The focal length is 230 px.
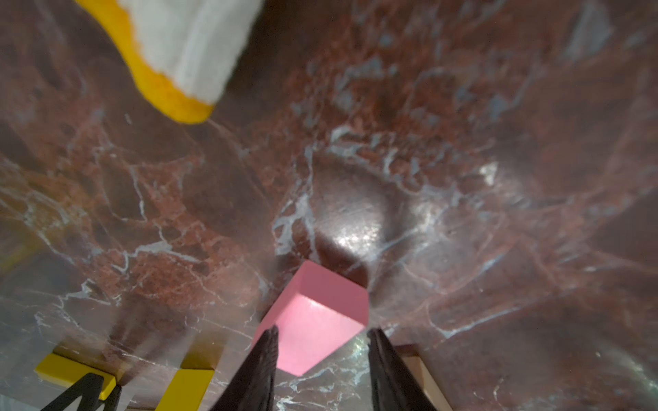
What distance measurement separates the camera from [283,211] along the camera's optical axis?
7.9 centimetres

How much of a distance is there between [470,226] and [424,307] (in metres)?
0.042

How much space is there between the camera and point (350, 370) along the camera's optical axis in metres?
0.138

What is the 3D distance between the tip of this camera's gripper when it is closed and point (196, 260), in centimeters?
6.3

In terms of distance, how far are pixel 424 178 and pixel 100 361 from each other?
301 millimetres

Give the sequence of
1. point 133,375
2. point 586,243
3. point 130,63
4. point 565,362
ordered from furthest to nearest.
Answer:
point 133,375 → point 565,362 → point 586,243 → point 130,63

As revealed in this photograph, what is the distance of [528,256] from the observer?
74mm

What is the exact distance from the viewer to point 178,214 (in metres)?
0.088

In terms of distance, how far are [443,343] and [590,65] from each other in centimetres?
10.6

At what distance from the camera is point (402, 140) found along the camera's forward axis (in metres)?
0.060

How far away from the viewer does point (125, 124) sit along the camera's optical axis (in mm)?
70

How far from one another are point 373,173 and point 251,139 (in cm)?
3.6

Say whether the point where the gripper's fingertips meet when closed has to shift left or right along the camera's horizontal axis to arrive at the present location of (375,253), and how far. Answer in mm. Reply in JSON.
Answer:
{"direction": "right", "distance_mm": 18}

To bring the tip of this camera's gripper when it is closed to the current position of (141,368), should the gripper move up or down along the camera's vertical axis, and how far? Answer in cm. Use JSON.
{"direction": "down", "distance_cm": 8.2}

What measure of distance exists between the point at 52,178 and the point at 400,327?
153mm

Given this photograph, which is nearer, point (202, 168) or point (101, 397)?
point (202, 168)

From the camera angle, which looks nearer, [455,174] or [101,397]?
[455,174]

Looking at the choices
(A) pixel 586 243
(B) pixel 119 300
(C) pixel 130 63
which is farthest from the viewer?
(B) pixel 119 300

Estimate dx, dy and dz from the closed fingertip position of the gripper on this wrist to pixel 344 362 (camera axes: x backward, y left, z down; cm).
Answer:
(-3.9, -1.2, 3.4)

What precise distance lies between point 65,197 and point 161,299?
0.064 m

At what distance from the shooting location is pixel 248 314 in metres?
0.121

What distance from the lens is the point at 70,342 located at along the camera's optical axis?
0.628ft

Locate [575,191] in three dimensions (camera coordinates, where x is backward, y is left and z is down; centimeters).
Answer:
(-6.0, -6.6, -0.3)

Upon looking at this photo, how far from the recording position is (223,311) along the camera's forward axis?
0.404 feet

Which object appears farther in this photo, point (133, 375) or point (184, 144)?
point (133, 375)

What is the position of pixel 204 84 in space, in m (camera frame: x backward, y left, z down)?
(-0.045, 0.023, -0.022)

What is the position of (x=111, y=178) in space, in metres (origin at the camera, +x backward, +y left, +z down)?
(-0.083, 0.076, -0.009)
